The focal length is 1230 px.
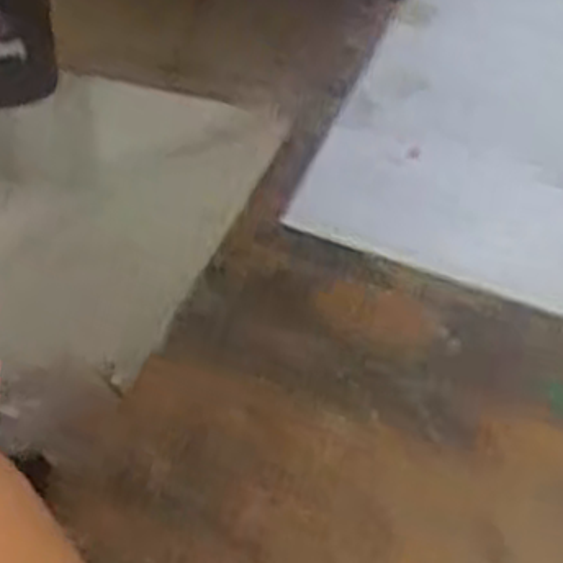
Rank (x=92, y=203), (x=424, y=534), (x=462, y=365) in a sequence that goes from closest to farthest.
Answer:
(x=424, y=534)
(x=462, y=365)
(x=92, y=203)

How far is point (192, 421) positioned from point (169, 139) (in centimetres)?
115.2

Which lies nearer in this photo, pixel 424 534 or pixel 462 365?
pixel 424 534

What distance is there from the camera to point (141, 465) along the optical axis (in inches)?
20.68

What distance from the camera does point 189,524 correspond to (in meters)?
0.510

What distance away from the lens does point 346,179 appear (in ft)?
2.071

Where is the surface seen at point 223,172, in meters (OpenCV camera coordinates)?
(-0.077, -0.143, 1.630)

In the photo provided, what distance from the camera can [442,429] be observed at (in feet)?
1.802

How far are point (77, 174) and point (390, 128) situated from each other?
1069 millimetres

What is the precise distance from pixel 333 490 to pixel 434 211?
16.6 centimetres

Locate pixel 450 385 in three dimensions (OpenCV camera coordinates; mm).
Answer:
(77, 48, 565)

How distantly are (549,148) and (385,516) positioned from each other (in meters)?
0.229

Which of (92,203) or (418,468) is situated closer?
(418,468)

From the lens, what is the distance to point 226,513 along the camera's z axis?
0.515 meters

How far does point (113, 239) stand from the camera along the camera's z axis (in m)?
1.670

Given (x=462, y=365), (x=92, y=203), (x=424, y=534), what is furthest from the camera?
(x=92, y=203)

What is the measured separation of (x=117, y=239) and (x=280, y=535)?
3.920 feet

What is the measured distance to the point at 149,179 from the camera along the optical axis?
5.463 feet

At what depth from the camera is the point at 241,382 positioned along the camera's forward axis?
0.563 meters

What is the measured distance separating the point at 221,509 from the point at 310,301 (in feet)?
0.406

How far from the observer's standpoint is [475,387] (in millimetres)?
566

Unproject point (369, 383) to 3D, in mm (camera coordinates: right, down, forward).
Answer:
(40, 47, 564)

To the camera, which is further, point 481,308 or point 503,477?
point 481,308
